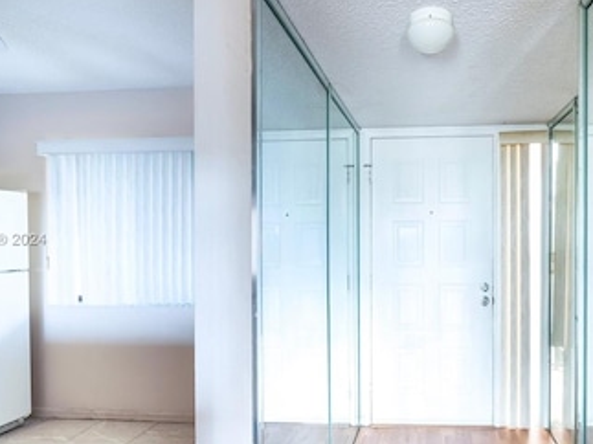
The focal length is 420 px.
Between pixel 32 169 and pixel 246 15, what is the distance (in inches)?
133

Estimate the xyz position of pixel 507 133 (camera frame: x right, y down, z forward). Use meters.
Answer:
(1.69, -0.71, 3.04)

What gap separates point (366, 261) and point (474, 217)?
3.11 ft

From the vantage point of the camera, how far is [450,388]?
310 centimetres

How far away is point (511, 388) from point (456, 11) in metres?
2.77

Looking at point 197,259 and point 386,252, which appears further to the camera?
point 386,252

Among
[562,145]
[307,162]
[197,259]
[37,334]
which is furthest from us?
[37,334]

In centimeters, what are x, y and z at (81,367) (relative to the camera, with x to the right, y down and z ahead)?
(-166, 123, 397)

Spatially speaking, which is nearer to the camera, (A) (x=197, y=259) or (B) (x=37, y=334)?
(A) (x=197, y=259)

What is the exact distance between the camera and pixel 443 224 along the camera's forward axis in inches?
126

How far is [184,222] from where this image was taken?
3.67 m

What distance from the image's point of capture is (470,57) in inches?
77.3

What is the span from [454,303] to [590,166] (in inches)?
79.6

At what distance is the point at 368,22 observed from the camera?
1749mm

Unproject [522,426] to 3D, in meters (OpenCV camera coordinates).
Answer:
(1.79, 1.62, 2.90)

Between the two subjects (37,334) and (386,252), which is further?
(37,334)

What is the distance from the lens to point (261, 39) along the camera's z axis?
151 cm

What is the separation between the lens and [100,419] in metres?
3.88

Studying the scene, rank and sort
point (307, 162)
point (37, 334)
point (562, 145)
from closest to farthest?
point (307, 162), point (562, 145), point (37, 334)

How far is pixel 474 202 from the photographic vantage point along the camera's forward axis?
312cm

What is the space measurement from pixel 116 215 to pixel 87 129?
78cm

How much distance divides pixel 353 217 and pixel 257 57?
1.94 m

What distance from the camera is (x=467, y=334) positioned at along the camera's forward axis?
10.1 ft
